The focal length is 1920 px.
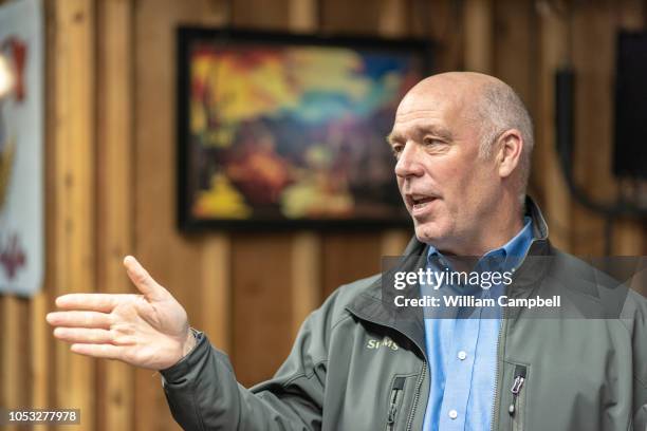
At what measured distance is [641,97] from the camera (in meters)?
7.40

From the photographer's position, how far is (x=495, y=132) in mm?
3631

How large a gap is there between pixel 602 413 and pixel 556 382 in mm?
90

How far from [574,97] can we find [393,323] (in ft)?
14.2

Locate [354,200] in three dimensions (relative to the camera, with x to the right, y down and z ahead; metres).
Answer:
(0.11, -0.06, 6.99)

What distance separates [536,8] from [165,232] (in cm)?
193

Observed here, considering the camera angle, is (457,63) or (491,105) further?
(457,63)

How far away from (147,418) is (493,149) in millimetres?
3135

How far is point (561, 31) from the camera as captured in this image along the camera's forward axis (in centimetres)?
759

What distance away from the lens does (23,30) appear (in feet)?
22.7

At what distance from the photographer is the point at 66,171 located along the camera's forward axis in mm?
6375

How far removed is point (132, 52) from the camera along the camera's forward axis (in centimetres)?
640

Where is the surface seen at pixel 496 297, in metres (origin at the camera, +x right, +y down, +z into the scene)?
(0.31, 0.15, 3.48)

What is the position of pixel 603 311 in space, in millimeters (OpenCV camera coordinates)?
(491, 168, 3367)

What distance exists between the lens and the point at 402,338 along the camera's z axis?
3437mm

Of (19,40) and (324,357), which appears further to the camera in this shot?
(19,40)

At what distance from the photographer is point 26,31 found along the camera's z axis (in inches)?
270

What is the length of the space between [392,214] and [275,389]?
3.56 metres

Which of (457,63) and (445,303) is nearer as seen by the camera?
(445,303)

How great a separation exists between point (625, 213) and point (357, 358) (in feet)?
14.0

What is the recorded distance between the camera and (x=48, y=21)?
6.66 meters
